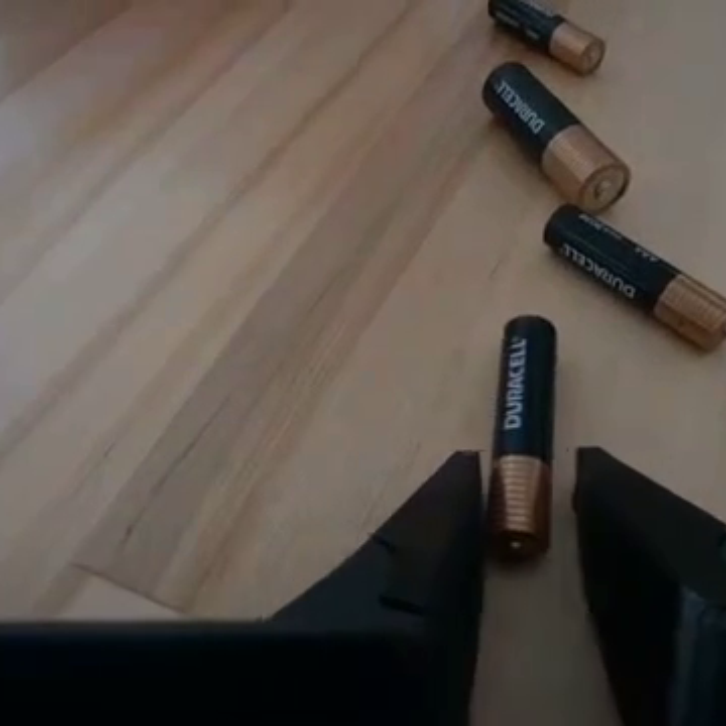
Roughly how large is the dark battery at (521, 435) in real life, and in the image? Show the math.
Physical size: about 4.4 cm
Endpoints: (517, 560), (526, 318)
Apparent size = sqrt((526 - 517)^2 + (560 - 318)^2) = 242 px
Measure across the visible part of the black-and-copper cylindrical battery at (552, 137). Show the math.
Physical size: about 1.3 cm
Endpoints: (532, 158), (573, 116)
Apparent size = sqrt((573 - 532)^2 + (158 - 116)^2) = 59 px
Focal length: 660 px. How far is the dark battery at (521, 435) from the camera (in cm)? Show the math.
Depth = focal length * physical size / apparent size = 660 * 4.4 / 242 = 12.0 cm
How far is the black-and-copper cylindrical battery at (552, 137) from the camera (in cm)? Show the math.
Depth = focal length * physical size / apparent size = 660 * 1.3 / 59 = 14.5 cm
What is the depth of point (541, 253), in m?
0.145
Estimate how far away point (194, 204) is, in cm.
16.0
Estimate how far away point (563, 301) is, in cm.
13.7
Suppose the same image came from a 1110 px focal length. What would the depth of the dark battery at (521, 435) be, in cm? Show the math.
Depth = focal length * physical size / apparent size = 1110 * 4.4 / 242 = 20.2 cm
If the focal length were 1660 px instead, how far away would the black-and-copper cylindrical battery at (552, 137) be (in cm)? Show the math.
Depth = focal length * physical size / apparent size = 1660 * 1.3 / 59 = 36.6 cm
